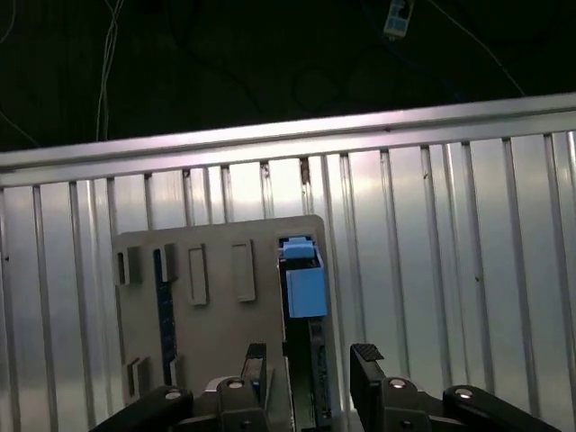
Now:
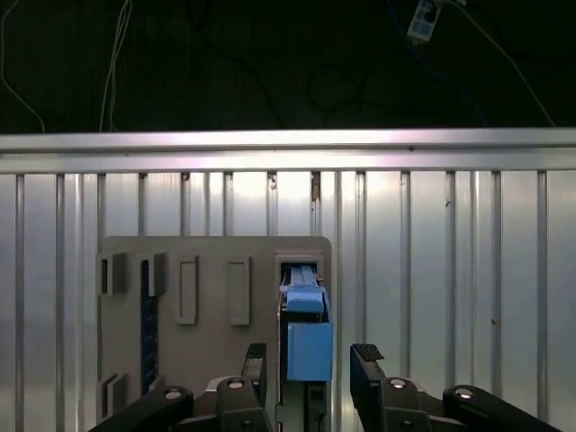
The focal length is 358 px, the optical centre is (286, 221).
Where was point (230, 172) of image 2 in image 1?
[227, 165]
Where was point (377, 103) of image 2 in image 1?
[361, 99]
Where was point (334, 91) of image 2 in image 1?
[319, 91]
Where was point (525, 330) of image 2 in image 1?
[506, 283]
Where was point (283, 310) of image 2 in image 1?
[281, 264]
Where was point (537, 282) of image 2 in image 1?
[513, 238]
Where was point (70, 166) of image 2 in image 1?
[80, 174]
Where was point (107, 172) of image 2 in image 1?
[115, 176]
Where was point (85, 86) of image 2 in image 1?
[79, 109]
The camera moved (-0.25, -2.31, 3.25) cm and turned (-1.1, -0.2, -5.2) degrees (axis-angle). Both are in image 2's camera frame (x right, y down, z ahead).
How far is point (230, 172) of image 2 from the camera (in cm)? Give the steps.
In image 1: (227, 165)
Lens distortion: small
Corrected for the turn = (227, 165) rotated by (1.1, 0.2, 5.2) degrees = (234, 153)
Shift in y = 153 - 172 = -19 px
Pixels from centre = 153 - 221 = -68 px
Depth = (focal length * move down - pixels from centre * move ahead) / shift = (358 * (-2.31) - (-68) * 3.25) / (-19) = (-826.98 - (-221)) / (-19) = -605.98 / (-19) = 31.9 cm
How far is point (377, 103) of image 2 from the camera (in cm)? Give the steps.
In image 1: (361, 99)
Lens distortion: small
Corrected for the turn = (361, 99) rotated by (1.1, 0.2, 5.2) degrees = (374, 99)
Shift in y = 99 - 103 = -4 px, too small to triangulate
Depth by eye ~ 111.1 cm
